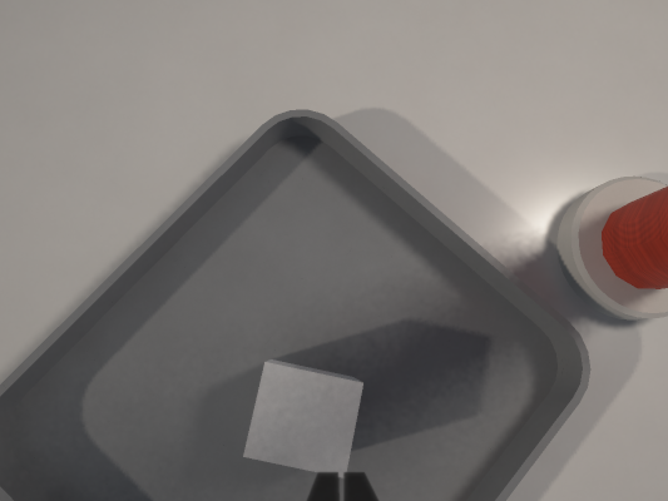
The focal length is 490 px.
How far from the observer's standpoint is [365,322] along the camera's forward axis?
301 millimetres

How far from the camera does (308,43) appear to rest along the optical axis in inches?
13.35

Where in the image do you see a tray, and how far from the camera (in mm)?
[295,289], 302 mm

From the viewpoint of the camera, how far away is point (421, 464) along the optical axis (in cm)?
28.7

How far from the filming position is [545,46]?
350mm

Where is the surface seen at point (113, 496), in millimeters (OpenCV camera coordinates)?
(-124, 139, 273)

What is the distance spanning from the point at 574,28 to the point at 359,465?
33.0 centimetres

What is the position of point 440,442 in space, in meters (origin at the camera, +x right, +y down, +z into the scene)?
(0.063, 0.114, 0.290)

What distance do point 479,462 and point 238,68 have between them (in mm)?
293

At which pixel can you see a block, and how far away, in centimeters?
(303, 417), 23.9 centimeters

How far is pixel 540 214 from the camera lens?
1.069 ft

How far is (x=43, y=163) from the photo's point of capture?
1.019 ft

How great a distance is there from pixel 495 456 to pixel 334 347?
0.115 metres

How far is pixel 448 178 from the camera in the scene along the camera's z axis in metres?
0.326

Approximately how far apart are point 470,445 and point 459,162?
0.178m

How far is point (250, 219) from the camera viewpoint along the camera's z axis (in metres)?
0.309
